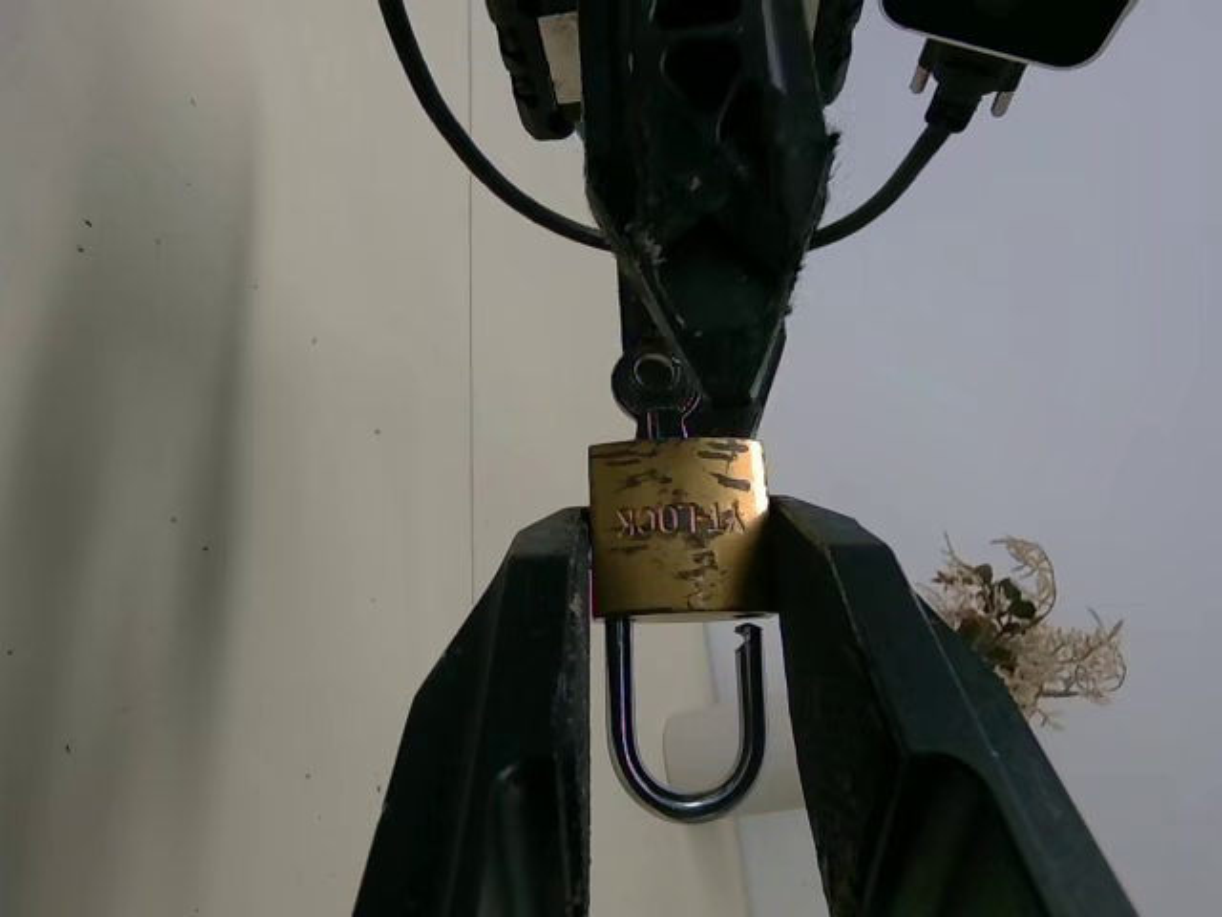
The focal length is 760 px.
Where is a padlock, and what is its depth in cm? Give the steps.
Location: (676, 505)
Endpoints: (678, 440), (678, 618)
Apparent span = 618 - 440 = 178 px
Real span: about 2.2 cm
Depth = focal length * real span / apparent span = 760 * 2.2 / 178 = 9.4 cm
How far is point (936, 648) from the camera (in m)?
0.07
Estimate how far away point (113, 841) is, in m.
0.17
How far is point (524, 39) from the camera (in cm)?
11.5
